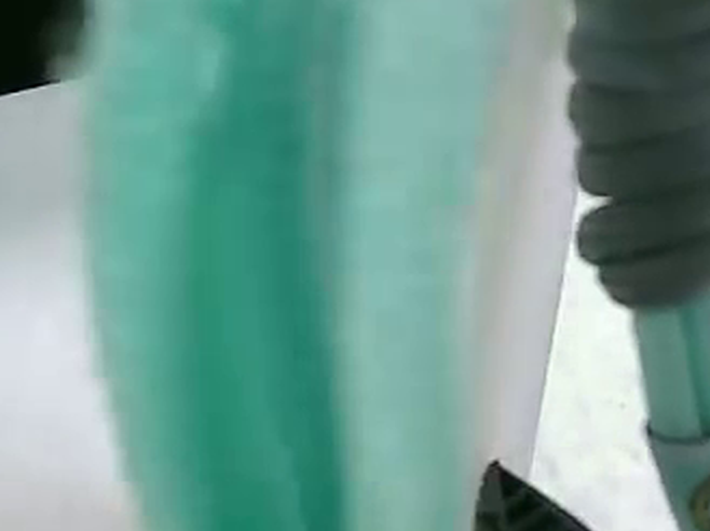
Query: How far away does point (7, 126) sit from the point where this was shot? I need it in cm.
Result: Somewhere near 45.4 cm.
Query: Checking: how far is point (572, 309) from my camera right now? I need it in cm.
Result: Estimated at 32.6 cm.
Query: Say the depth of point (272, 361). I need it in cm.
Result: Estimated at 9.4 cm.
Query: Give the 3D distance separating point (324, 413) and point (272, 361). I need it in cm.
Result: Around 0.7 cm, point to point.
Query: How far back from the lens is point (24, 42)? I need it in cm.
Result: 54.2 cm or so.
